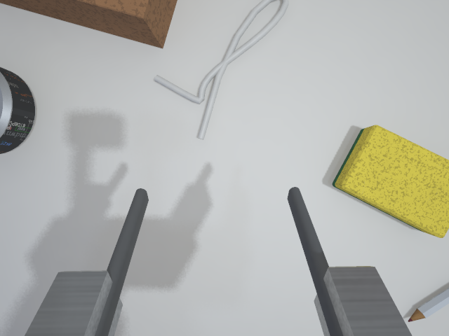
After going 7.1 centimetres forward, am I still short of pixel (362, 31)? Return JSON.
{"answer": true}
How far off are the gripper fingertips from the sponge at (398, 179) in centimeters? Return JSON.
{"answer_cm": 16.8}
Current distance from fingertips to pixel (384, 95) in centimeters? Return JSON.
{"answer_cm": 20.1}
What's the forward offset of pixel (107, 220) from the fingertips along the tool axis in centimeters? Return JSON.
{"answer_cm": 8.2}
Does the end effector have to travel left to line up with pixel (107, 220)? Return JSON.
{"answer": true}
